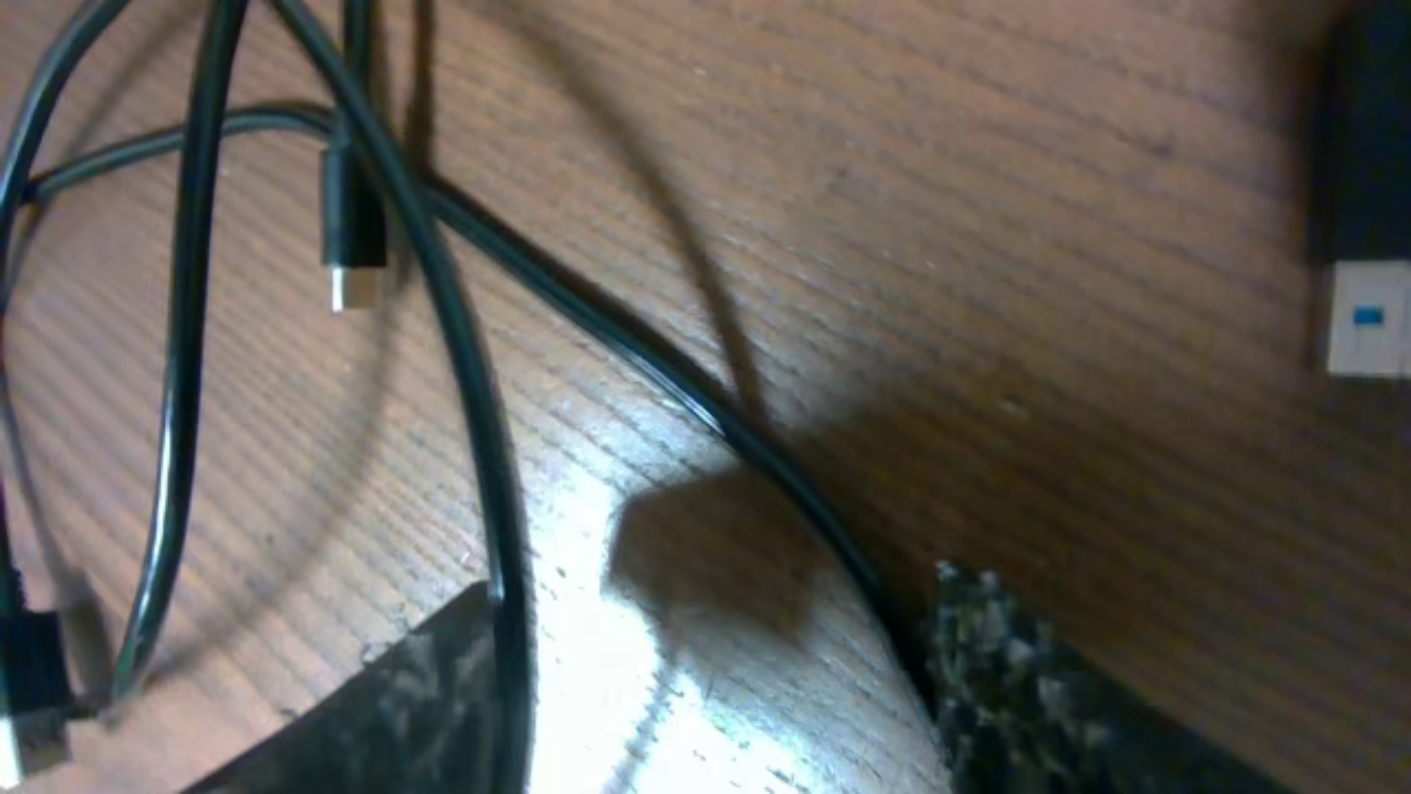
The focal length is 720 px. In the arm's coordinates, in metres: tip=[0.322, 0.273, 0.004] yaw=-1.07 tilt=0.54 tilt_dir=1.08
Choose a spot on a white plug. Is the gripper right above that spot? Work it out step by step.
White plug: pixel (1370, 318)
Spot straight below the gripper: (726, 626)
Offset right in the image ≈ 0.077 m
Offset up in the image ≈ 0.045 m
Image right, in the arm's axes = (cos(yaw), sin(yaw)) = (cos(-1.07), sin(-1.07)) = (0.480, -0.877)
Image up, in the arm's axes = (-sin(yaw), cos(yaw)) = (0.877, 0.480)
Move = offset right × image right + offset up × image up = 0.077 × (0.480, -0.877) + 0.045 × (0.877, 0.480) = (0.076, -0.046) m
New position = tip + move = (0.322, 0.273) + (0.076, -0.046) = (0.398, 0.227) m
Length of the move = √(0.076² + (-0.046)²) = 0.089 m
Lined up (within 0.02 m)? 0.089 ≥ 0.02, so no
